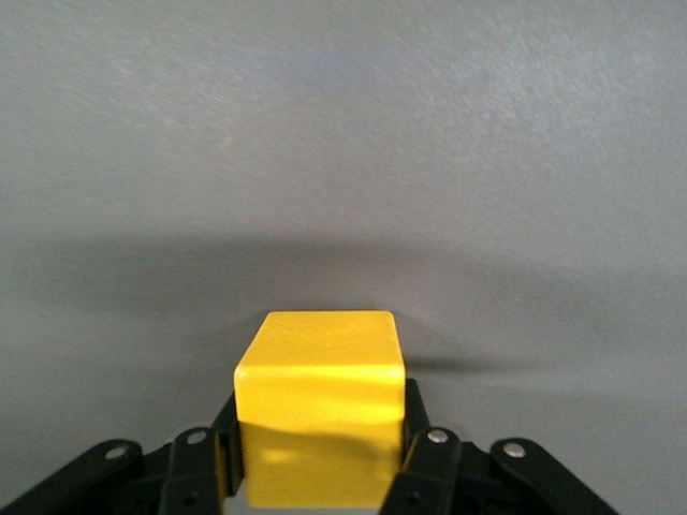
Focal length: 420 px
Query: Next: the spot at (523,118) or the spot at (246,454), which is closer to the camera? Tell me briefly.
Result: Should be the spot at (246,454).
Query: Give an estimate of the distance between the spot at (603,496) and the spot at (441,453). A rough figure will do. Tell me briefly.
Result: Close to 132 mm.
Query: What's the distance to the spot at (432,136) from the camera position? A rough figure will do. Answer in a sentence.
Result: That's 160 mm.
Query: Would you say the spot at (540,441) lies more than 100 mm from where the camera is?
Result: yes
